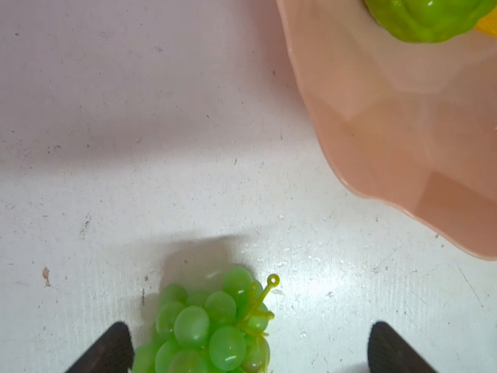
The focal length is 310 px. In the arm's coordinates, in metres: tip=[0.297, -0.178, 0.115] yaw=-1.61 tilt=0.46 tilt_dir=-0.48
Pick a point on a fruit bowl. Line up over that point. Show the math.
Fruit bowl: pixel (468, 129)
Going straight down, the gripper lands at: (210, 244)
Gap right in the image ~ 0.174 m
Gap up in the image ~ 0.071 m
Image right, in the arm's axes = (cos(yaw), sin(yaw)) = (cos(-1.61), sin(-1.61)) = (-0.039, -0.999)
Image up, in the arm's axes = (-sin(yaw), cos(yaw)) = (0.999, -0.039)
Move = gap right * image right + gap up * image up = 0.174 * (-0.039, -0.999) + 0.071 * (0.999, -0.039) = (0.064, -0.177) m
Goal = tip + move = (0.297, -0.178) + (0.064, -0.177) = (0.361, -0.355) m
Length of the move = sqrt(0.064**2 + (-0.177)**2) = 0.188 m
Lined up before the move (within 0.02 m)? 0.188 >= 0.02, so no
